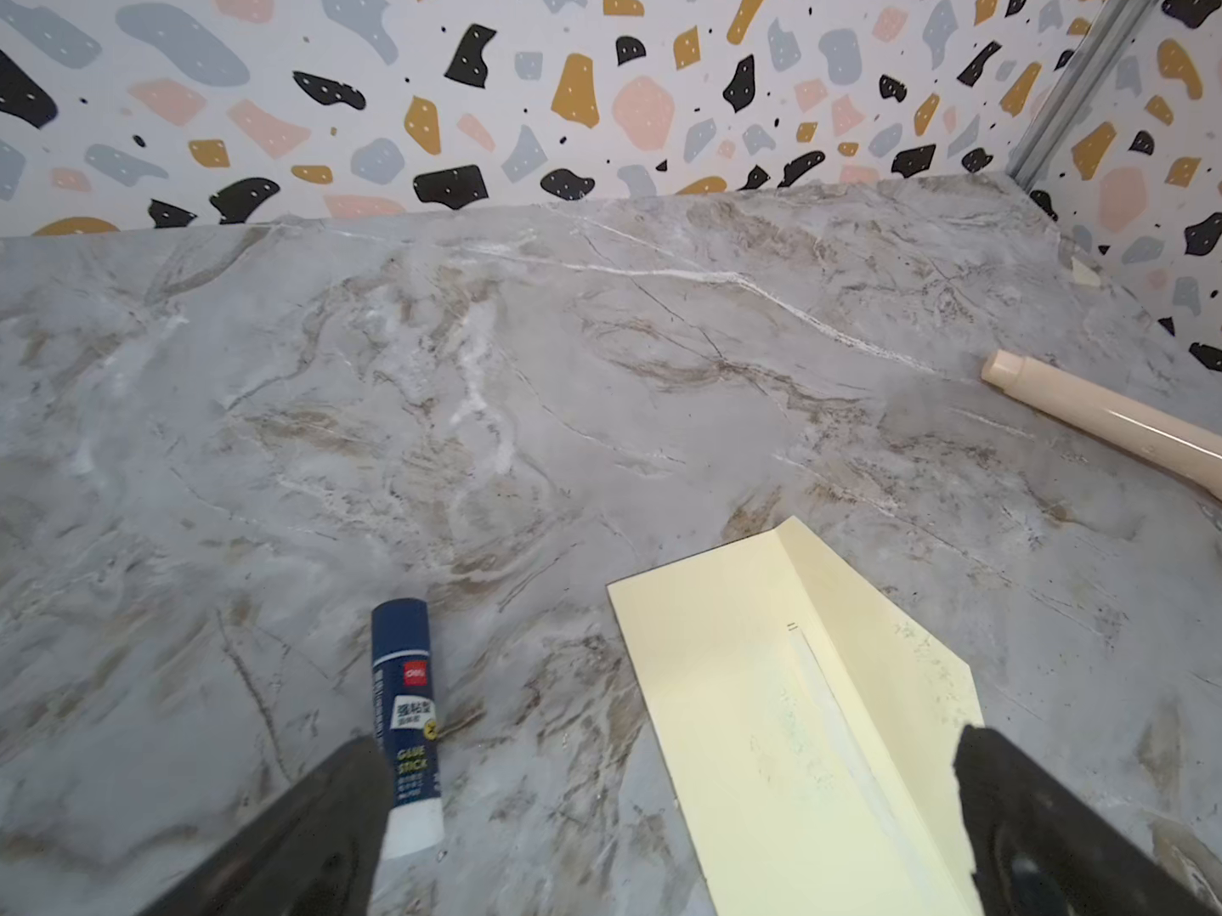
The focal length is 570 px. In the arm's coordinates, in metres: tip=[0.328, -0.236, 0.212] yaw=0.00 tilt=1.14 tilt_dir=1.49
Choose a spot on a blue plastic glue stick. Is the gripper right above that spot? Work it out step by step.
Blue plastic glue stick: at (399, 625)
Spot straight below the gripper: (587, 871)
Error right in the image: about -0.096 m
Error up in the image: about 0.086 m
Image right, in the arm's axes = (cos(yaw), sin(yaw)) = (cos(0.00), sin(0.00)) = (1.000, 0.000)
Image up, in the arm's axes = (-sin(yaw), cos(yaw)) = (0.000, 1.000)
Move = error right * image right + error up * image up = -0.096 * (1.000, 0.000) + 0.086 * (0.000, 1.000) = (-0.096, 0.086) m
New position = tip + move = (0.328, -0.236) + (-0.096, 0.086) = (0.232, -0.150) m
Distance to move = sqrt((-0.096)^2 + 0.086^2) = 0.129 m
Lined up (within 0.02 m)? 0.129 >= 0.02, so no
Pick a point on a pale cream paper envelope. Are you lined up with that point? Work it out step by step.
Pale cream paper envelope: at (813, 703)
Spot straight below the gripper: (587, 871)
Error right in the image: about 0.113 m
Error up in the image: about 0.068 m
Image right, in the arm's axes = (cos(yaw), sin(yaw)) = (cos(0.00), sin(0.00)) = (1.000, 0.000)
Image up, in the arm's axes = (-sin(yaw), cos(yaw)) = (0.000, 1.000)
Move = error right * image right + error up * image up = 0.113 * (1.000, 0.000) + 0.068 * (0.000, 1.000) = (0.113, 0.068) m
New position = tip + move = (0.328, -0.236) + (0.113, 0.068) = (0.441, -0.168) m
Distance to move = sqrt(0.113^2 + 0.068^2) = 0.132 m
Lined up (within 0.02 m)? 0.132 >= 0.02, so no
